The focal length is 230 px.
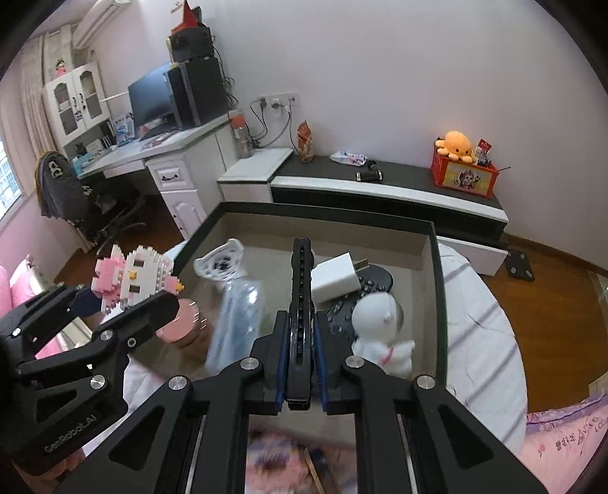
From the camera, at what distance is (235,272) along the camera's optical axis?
24.2 centimetres

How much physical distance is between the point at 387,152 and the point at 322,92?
1.566 feet

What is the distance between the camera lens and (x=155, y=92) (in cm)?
99.2

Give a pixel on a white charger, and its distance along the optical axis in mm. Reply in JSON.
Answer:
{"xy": [336, 282], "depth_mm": 221}

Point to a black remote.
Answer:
(355, 296)

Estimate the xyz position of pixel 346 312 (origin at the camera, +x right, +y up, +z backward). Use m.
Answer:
(0.045, -0.050, -0.218)

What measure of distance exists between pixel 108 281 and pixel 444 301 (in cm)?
24.4

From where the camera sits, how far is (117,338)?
76 millimetres

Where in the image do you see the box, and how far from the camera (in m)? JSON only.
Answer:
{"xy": [436, 289], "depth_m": 0.191}

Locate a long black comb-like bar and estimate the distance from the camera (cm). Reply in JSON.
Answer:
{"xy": [301, 301], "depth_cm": 12.2}

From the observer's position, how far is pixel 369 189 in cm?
96.0

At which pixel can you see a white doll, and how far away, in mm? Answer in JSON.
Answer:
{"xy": [379, 327], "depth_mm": 166}

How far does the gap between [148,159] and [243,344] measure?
1200mm

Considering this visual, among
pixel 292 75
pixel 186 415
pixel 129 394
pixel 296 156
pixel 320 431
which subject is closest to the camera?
pixel 186 415

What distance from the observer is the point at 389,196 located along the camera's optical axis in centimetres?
92.5

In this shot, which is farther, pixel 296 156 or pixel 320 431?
pixel 296 156

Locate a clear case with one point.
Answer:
(238, 319)

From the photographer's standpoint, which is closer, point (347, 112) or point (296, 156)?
point (347, 112)

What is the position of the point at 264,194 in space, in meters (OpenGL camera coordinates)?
(-0.175, 0.327, -1.120)

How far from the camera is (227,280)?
0.24 m

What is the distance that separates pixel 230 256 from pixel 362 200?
861 millimetres

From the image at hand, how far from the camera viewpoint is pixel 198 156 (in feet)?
3.19

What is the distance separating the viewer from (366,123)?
1.04m
